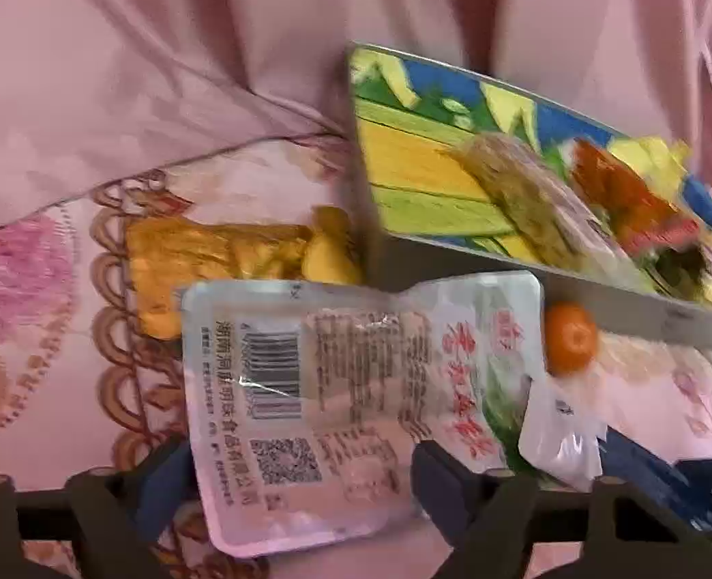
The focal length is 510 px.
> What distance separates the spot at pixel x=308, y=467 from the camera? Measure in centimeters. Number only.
15.6
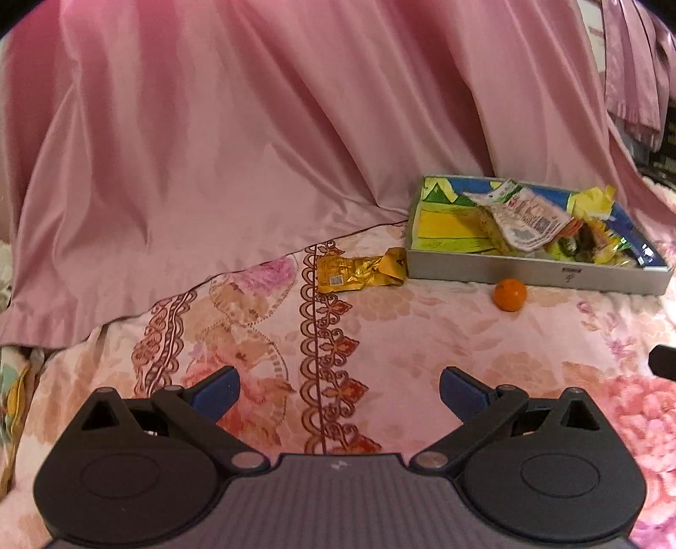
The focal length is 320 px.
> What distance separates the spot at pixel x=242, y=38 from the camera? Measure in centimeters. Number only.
33.1
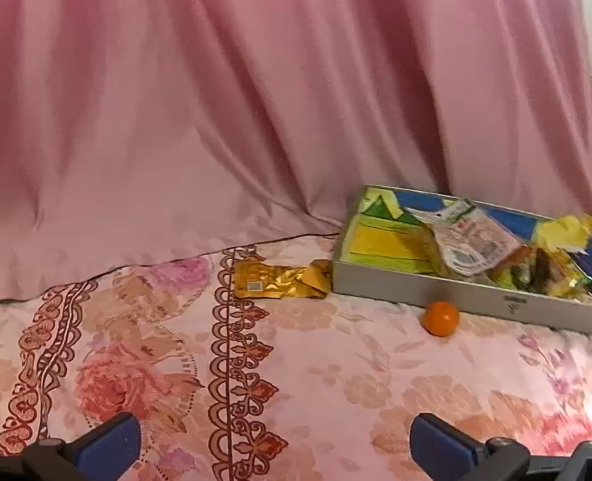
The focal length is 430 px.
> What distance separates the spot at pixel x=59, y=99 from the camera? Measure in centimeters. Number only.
46.6
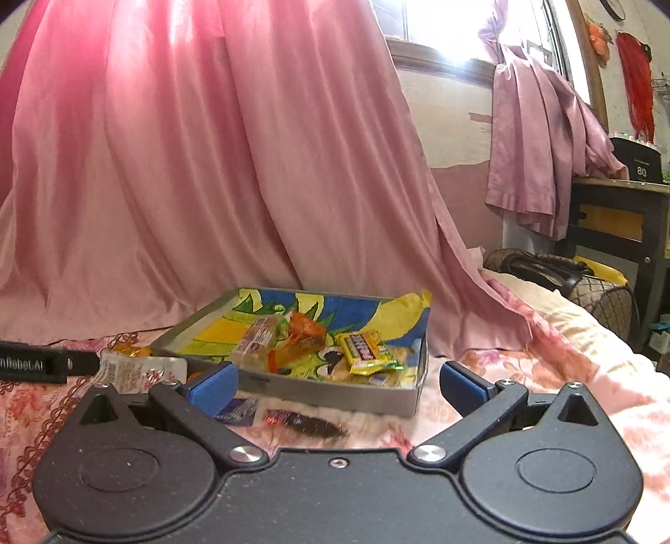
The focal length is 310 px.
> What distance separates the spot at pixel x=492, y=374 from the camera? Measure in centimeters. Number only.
32.6
